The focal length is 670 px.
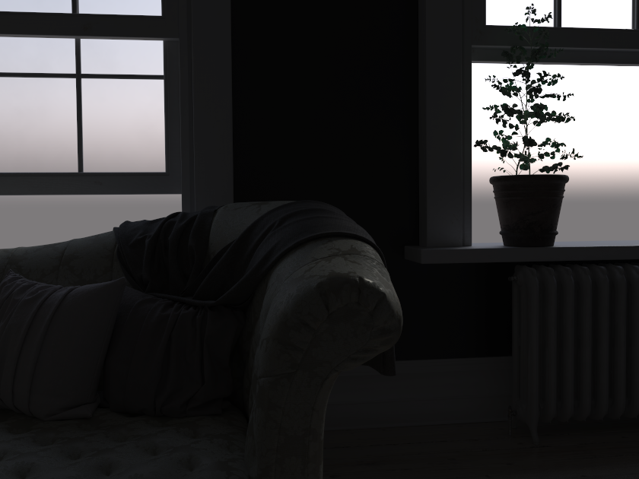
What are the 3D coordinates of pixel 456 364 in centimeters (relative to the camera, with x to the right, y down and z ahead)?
(70, 64, 347)

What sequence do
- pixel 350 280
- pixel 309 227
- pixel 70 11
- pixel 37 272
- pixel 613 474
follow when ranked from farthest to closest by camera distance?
1. pixel 70 11
2. pixel 613 474
3. pixel 37 272
4. pixel 309 227
5. pixel 350 280

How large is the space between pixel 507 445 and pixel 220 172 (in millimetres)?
1833

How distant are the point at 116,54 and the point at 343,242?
1.79 metres

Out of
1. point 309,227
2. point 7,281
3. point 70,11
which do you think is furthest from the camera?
point 70,11

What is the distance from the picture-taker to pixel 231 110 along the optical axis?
123 inches

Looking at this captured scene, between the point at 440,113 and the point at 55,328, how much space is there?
2015 mm

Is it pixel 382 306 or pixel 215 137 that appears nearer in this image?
pixel 382 306

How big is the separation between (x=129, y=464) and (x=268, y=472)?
38 centimetres

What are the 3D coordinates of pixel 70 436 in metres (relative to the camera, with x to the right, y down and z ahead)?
(-0.72, 0.57, 1.96)

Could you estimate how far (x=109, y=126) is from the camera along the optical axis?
10.4 ft

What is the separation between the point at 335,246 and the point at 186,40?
165 cm

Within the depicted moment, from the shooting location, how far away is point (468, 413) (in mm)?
3459

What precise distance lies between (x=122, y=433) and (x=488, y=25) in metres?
2.53

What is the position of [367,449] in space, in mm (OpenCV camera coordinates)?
(221, 962, 3094)

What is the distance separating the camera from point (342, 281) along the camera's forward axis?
1.66 meters

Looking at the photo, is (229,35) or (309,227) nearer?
(309,227)

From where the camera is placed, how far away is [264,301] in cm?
201

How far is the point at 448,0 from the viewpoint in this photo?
10.7 ft

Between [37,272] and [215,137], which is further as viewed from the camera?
[215,137]

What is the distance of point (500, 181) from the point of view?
323cm

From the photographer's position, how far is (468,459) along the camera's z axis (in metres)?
2.96

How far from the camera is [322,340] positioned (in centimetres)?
167
